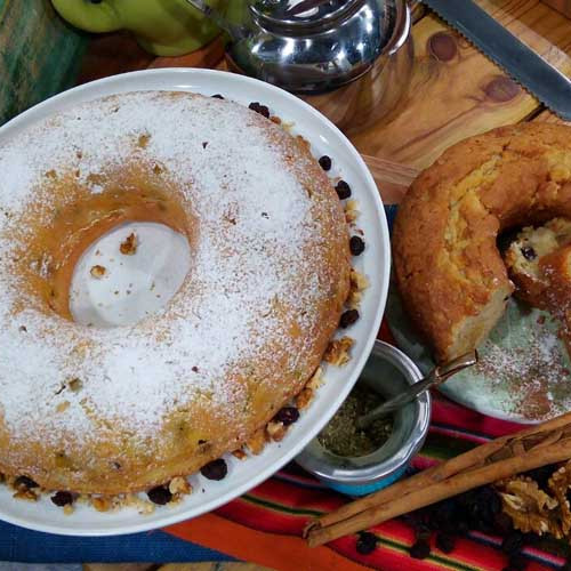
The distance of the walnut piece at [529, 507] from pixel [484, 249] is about 15.3 centimetres.
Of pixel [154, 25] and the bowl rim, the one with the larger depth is pixel [154, 25].
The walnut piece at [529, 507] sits 60.8 centimetres from the camera.
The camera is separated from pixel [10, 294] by 59.8 centimetres.
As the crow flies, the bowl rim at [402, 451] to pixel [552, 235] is 17.2 centimetres.
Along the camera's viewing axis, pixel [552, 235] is 65.2 centimetres out.
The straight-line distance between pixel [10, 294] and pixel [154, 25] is 22.9 centimetres.
